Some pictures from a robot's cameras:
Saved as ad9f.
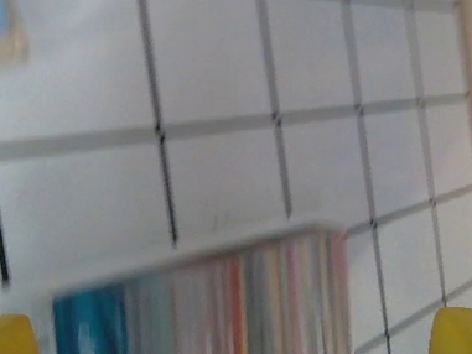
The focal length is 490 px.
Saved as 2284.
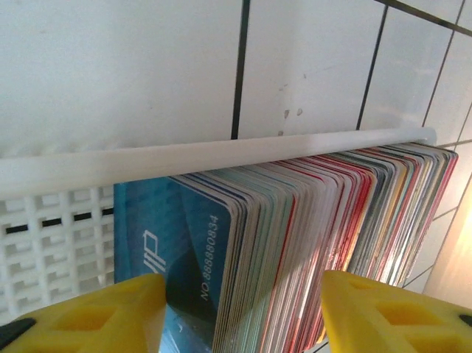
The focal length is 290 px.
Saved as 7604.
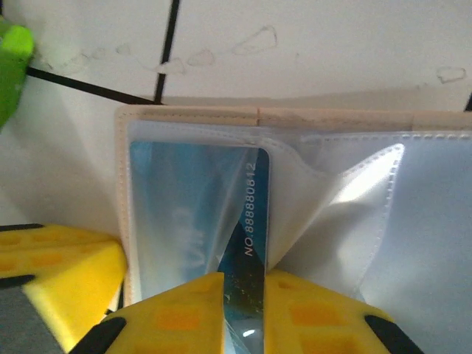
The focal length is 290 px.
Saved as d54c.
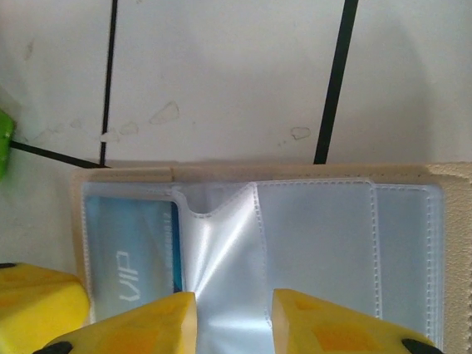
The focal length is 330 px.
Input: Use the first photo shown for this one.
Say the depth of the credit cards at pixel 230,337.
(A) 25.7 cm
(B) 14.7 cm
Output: A
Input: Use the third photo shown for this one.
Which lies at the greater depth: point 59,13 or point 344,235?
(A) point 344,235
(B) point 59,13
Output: B
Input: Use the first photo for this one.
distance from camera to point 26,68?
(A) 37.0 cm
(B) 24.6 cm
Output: B
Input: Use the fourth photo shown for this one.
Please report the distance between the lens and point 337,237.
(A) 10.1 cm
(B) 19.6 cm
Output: A
